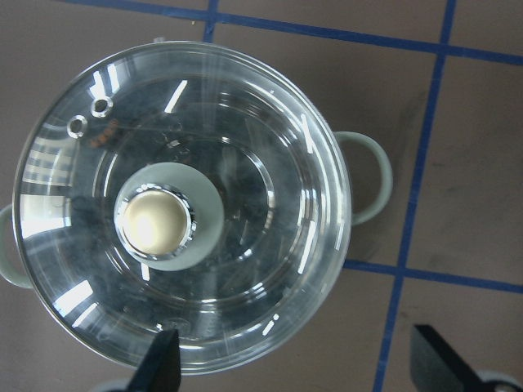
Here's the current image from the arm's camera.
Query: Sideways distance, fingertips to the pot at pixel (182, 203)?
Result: 5.8 centimeters left
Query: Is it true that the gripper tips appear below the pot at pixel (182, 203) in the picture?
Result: yes
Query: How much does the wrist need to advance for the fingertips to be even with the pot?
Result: 6.0 centimeters
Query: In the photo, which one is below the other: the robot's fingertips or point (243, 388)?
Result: point (243, 388)
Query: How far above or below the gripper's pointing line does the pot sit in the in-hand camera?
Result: 4.9 centimeters up
